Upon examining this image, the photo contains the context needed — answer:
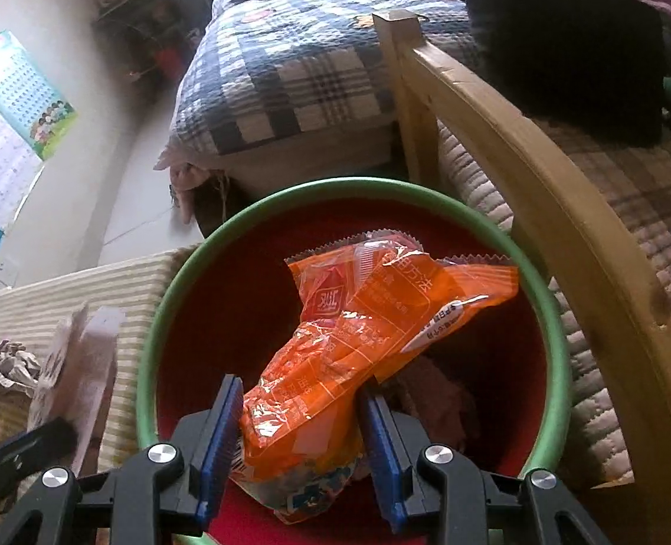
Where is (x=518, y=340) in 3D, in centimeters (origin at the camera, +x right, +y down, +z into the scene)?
(10.8, 3.7, 19.2)

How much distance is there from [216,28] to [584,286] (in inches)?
32.83

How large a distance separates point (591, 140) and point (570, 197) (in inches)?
10.05

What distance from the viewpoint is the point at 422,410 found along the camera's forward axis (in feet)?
1.04

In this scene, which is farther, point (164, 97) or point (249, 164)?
point (164, 97)

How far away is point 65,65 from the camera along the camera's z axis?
1159mm

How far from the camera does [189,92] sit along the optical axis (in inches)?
15.75

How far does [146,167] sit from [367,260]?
158.8 centimetres

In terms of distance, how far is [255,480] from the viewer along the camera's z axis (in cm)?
10.1

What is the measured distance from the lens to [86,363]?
0.14m

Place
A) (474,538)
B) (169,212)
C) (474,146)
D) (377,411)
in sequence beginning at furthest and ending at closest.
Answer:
(169,212) > (474,146) > (377,411) > (474,538)

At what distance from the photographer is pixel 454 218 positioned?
0.21 m

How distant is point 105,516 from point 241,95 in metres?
0.39

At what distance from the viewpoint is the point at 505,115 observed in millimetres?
169

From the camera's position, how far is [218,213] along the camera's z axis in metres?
0.44

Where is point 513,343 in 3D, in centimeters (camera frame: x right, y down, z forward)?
(11.0, 4.1, 20.1)

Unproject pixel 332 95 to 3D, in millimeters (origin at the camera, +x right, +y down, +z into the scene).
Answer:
(1, -196, 368)

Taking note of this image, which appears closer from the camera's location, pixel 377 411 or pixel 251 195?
pixel 377 411

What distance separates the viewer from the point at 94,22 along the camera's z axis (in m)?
1.45

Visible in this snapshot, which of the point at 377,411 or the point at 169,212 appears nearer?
the point at 377,411

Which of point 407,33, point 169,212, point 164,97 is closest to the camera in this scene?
point 407,33

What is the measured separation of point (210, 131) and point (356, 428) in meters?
0.34

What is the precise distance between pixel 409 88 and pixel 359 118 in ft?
0.32
